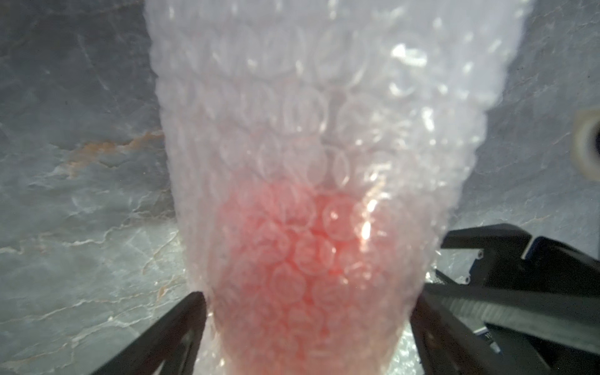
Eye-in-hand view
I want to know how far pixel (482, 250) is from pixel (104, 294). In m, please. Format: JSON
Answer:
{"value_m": 0.237}
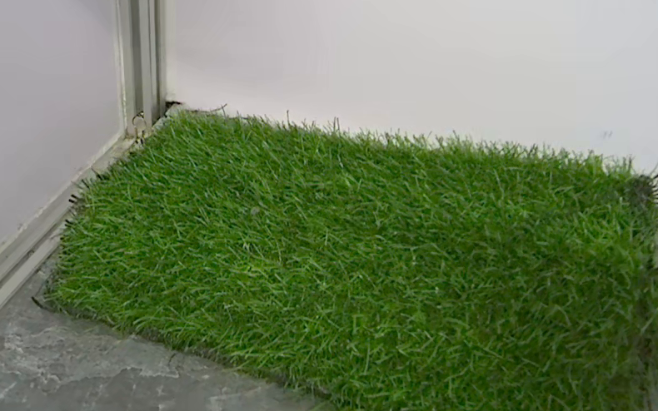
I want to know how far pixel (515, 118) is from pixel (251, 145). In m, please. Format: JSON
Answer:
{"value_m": 0.232}
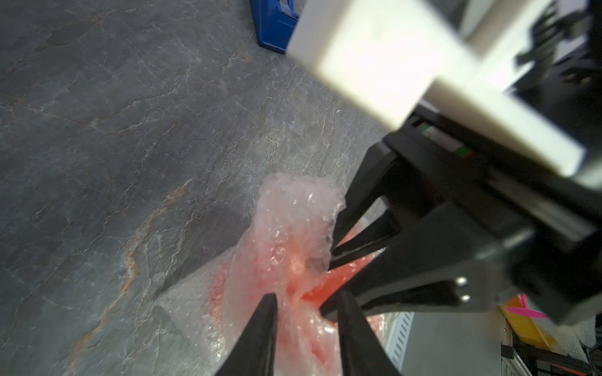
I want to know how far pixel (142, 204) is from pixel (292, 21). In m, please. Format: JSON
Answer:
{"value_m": 0.340}
